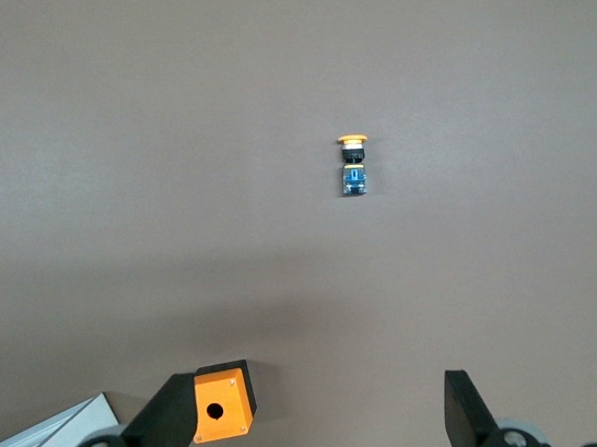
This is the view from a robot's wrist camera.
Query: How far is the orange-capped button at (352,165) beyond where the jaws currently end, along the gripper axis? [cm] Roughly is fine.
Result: 40 cm
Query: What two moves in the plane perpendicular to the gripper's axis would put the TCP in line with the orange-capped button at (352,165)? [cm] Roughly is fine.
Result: 2 cm right, then 9 cm up
